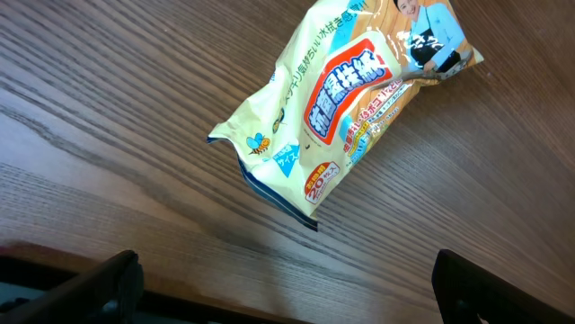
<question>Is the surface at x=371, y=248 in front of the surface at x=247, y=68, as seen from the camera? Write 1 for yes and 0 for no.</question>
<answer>0</answer>
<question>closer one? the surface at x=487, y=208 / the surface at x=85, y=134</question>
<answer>The surface at x=85, y=134.</answer>
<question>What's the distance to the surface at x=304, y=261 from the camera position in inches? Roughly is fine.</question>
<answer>Roughly 13 inches.</answer>
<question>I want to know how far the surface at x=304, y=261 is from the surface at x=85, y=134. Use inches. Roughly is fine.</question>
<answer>Roughly 9 inches.</answer>
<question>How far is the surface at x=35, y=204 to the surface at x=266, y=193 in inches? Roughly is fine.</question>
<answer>Roughly 7 inches.</answer>
